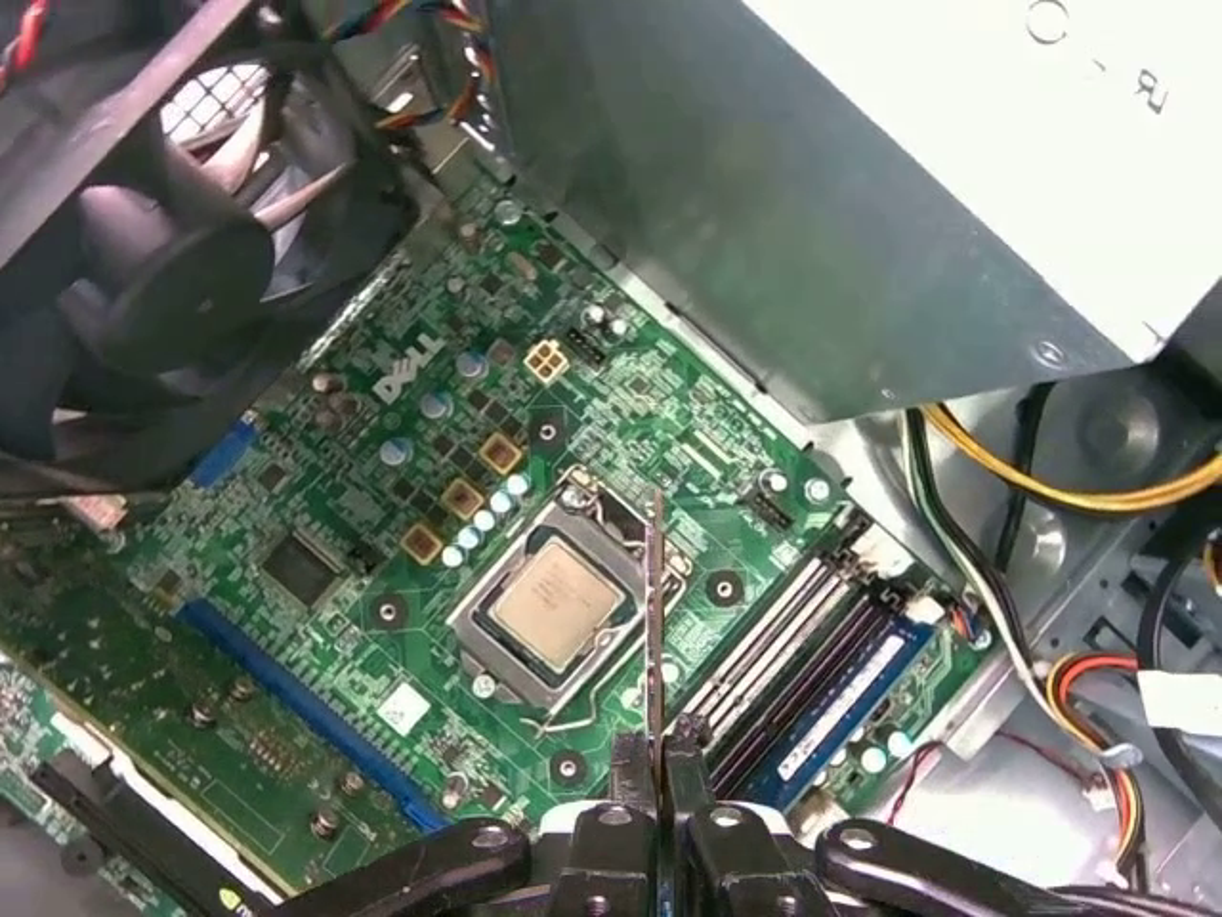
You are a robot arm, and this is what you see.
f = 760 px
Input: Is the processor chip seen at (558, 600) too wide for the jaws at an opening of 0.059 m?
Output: No.
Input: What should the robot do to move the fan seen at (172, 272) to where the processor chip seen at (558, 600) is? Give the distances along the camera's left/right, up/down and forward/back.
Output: Right: 0.057 m, then down: 0.073 m, then forward: 0.108 m.
